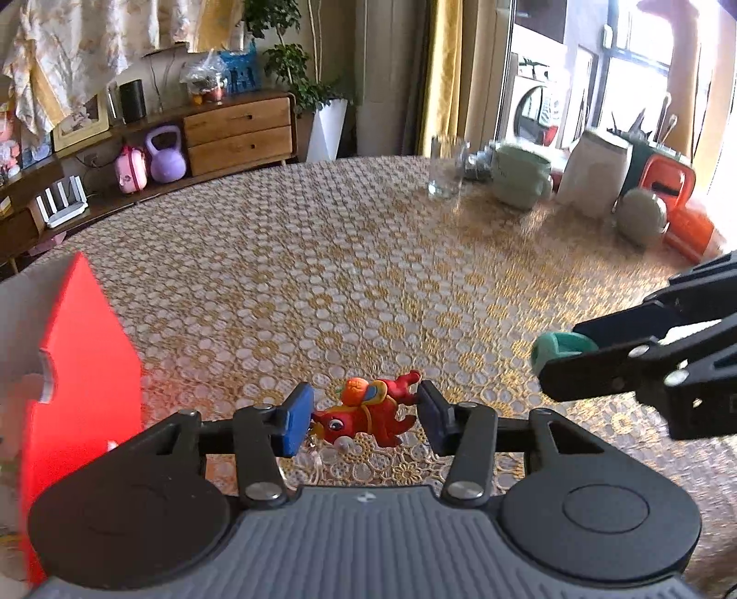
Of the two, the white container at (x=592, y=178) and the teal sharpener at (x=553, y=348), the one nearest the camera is the teal sharpener.
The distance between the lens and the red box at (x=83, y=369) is 131 millimeters.
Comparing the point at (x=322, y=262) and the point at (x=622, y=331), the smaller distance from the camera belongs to the point at (x=622, y=331).
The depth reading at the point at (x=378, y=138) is 1665 millimeters.
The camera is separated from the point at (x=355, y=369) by 237 millimeters.
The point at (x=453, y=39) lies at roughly 1213 millimeters from the camera.
